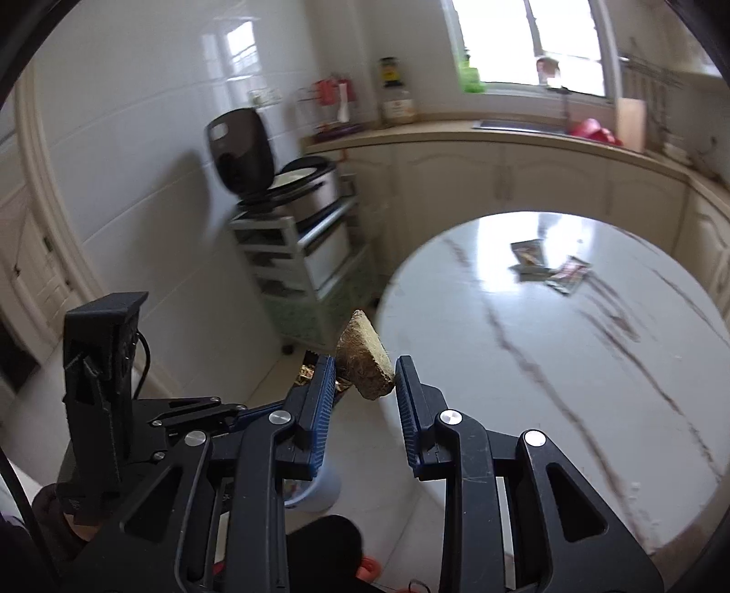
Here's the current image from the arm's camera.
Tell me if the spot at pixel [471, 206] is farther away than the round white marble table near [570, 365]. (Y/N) Y
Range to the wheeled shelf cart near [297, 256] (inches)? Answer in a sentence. The range from the camera to the wheeled shelf cart near [297, 256] is 33.7 in.
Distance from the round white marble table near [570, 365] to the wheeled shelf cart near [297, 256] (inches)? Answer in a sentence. The distance separating the wheeled shelf cart near [297, 256] and the round white marble table near [570, 365] is roughly 30.8 in.
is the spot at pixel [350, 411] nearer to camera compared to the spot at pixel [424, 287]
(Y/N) N
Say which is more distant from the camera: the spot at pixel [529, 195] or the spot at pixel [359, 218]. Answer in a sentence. Between the spot at pixel [529, 195] and the spot at pixel [359, 218], the object deeper in the scene is the spot at pixel [359, 218].
